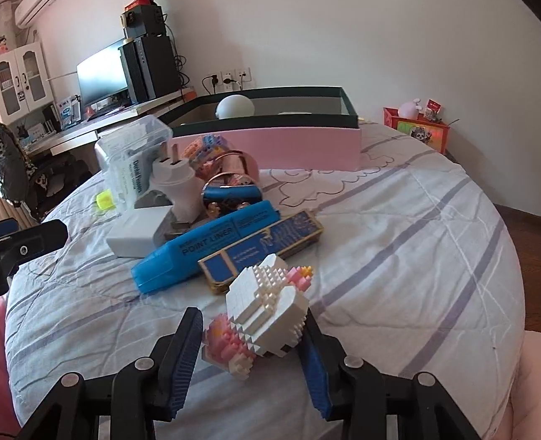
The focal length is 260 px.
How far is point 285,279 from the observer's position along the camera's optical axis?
0.332ft

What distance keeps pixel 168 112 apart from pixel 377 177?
331mm

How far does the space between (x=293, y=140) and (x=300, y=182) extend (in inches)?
1.79

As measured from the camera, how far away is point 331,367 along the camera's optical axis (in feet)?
0.227

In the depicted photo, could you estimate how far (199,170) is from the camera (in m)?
0.216

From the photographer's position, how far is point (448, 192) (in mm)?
210

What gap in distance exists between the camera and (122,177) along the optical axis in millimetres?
180

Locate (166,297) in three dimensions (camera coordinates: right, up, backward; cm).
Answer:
(-6.2, -4.6, -14.1)

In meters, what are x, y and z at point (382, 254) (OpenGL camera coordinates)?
(0.073, -0.020, -0.155)

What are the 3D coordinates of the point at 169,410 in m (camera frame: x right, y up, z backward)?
(-0.027, -0.051, -0.052)

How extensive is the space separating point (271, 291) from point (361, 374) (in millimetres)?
46

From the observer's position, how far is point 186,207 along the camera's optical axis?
0.193 metres

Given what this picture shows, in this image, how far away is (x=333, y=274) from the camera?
14.6cm

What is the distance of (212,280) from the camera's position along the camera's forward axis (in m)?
0.138

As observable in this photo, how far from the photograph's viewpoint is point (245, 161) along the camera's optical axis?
8.37 inches

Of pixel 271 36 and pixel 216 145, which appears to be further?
pixel 271 36

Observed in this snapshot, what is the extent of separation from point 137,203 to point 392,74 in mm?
1439

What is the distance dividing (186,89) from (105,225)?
1.410 metres

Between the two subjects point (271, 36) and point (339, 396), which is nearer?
point (339, 396)

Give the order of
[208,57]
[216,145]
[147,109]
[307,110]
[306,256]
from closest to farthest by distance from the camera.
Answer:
[306,256] → [216,145] → [307,110] → [147,109] → [208,57]

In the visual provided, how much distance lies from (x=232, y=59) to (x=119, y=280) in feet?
4.819

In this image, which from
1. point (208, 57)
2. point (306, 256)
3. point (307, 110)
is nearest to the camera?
point (306, 256)
